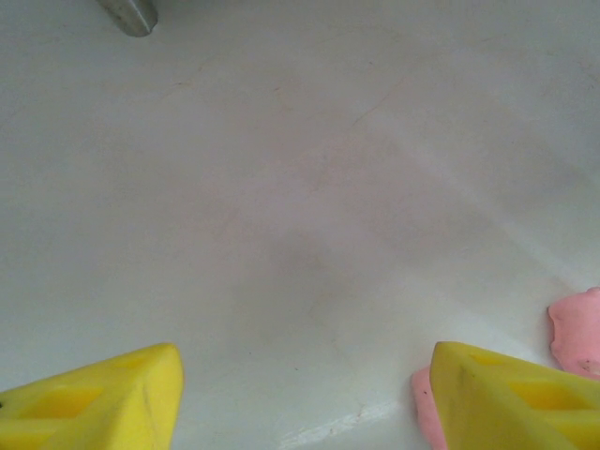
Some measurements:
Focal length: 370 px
If sunlight bounced off a mirror at the pink toy located at [574, 314] and landed on the shiny metal leg located at [134, 16], which way in the frame would the reflected light travel, right or left?
[A] left
[B] right
[A]
Setting something down next to the pink toy located at [574, 314] but not between the shiny metal leg located at [134, 16] and the pink toy located at [574, 314], which side of the pink toy located at [574, 314] should it go, right or left?
[A] left
[B] right
[B]
Sweeping upward from the bottom border of the picture, would the pink toy located at [574, 314] be reached after the shiny metal leg located at [134, 16]?
[A] yes
[B] no
[B]
